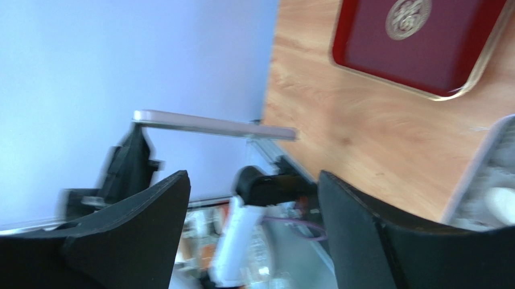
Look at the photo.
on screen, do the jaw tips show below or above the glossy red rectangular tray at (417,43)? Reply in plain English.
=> In the image, the jaw tips are below the glossy red rectangular tray at (417,43).
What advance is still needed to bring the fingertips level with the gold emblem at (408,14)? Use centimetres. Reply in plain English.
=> The forward distance from the fingertips along the gripper's pointing direction to the gold emblem at (408,14) is 26.2 cm.
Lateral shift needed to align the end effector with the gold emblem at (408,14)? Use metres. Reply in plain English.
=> For the fingers to line up with the gold emblem at (408,14), the hand should shift 0.202 m to the right.
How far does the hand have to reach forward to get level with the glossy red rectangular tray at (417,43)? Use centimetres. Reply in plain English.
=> Along where the gripper points, the separation between its tips and the glossy red rectangular tray at (417,43) is 22.5 cm.
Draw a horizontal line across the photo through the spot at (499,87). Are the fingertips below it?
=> Yes.
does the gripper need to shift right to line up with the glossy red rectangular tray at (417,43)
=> yes
